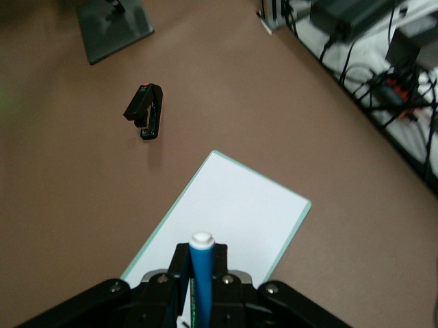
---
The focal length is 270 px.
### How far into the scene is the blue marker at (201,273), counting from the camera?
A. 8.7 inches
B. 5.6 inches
B. 5.6 inches

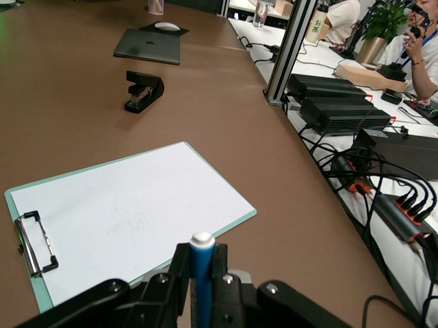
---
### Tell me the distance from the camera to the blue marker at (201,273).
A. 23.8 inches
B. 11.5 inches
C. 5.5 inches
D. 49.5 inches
C. 5.5 inches

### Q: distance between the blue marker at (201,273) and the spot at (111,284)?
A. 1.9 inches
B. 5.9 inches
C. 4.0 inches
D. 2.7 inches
A. 1.9 inches

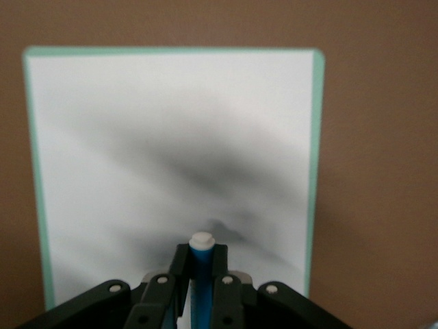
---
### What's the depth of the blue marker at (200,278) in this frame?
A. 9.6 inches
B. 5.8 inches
B. 5.8 inches

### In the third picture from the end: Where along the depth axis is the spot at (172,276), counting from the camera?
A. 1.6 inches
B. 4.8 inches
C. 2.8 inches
B. 4.8 inches

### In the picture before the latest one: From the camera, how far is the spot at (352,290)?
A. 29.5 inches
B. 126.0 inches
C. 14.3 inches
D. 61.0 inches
C. 14.3 inches

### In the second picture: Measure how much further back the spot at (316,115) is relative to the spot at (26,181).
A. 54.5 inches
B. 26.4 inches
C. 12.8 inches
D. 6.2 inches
C. 12.8 inches

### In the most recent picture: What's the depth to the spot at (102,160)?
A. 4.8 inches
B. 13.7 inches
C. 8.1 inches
C. 8.1 inches

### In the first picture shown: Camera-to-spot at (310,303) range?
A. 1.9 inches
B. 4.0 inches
B. 4.0 inches

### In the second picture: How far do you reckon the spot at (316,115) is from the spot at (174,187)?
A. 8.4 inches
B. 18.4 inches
B. 18.4 inches

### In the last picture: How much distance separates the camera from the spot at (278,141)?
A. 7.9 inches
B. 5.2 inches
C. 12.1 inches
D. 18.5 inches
A. 7.9 inches

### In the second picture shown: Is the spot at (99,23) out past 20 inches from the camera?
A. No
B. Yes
B. Yes

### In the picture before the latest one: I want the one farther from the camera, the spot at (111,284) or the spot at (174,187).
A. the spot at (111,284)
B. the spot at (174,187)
B. the spot at (174,187)

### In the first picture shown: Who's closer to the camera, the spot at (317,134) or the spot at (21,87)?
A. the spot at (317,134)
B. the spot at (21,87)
A. the spot at (317,134)

